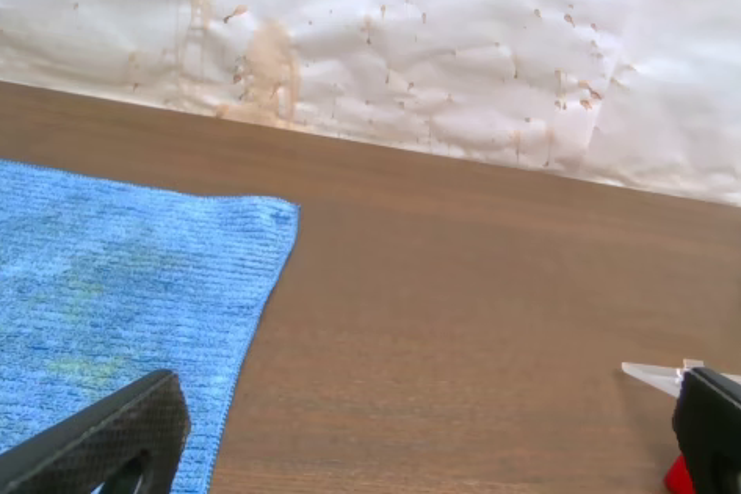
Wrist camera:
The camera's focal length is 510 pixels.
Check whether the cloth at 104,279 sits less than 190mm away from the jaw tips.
nope
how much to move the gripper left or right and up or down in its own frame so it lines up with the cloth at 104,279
219mm left; 113mm down
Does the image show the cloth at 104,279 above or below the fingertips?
above
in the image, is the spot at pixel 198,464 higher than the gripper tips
nope
